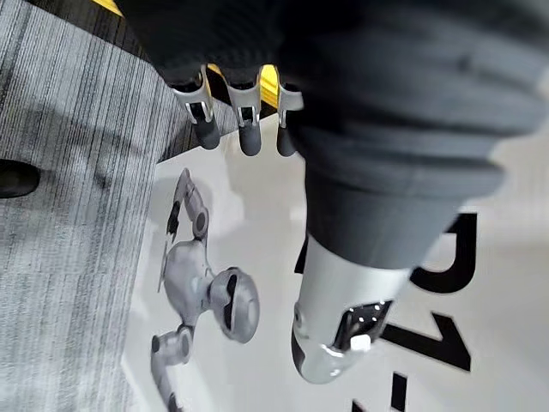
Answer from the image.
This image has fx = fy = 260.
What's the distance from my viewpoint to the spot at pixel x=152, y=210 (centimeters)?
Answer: Close to 58.1 centimeters.
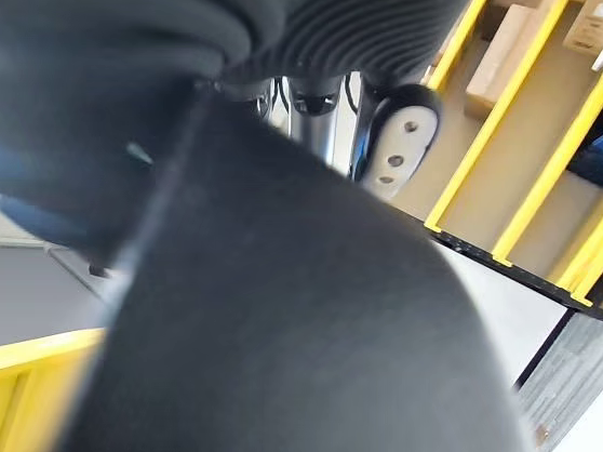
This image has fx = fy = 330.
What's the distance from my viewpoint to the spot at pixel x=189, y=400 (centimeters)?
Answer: Close to 3.9 centimeters.
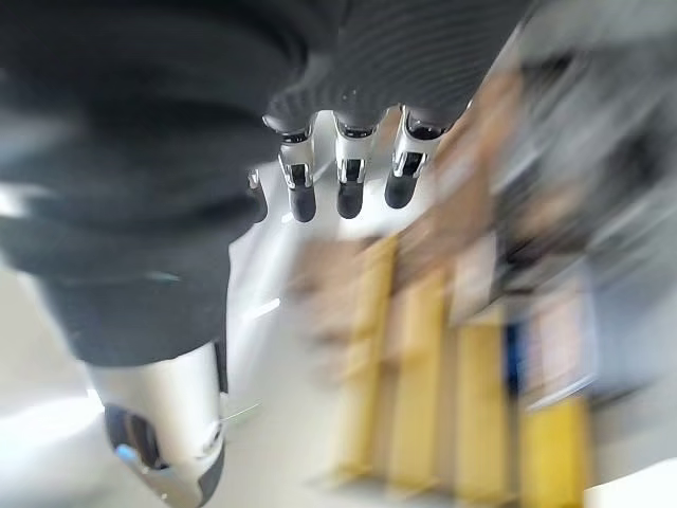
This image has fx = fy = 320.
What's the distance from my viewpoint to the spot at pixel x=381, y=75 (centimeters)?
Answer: Close to 5.5 centimeters.
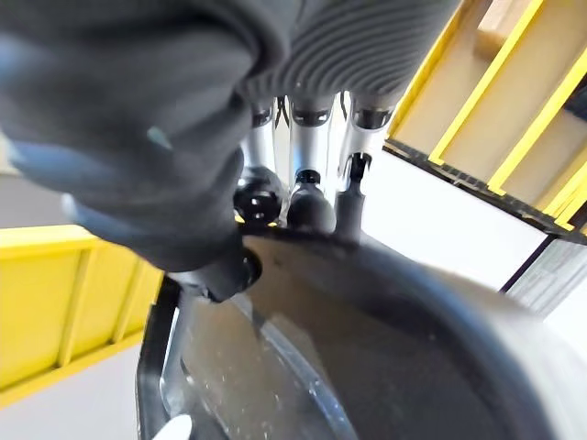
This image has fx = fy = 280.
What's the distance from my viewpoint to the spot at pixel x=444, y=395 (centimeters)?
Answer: Close to 6.8 centimeters.
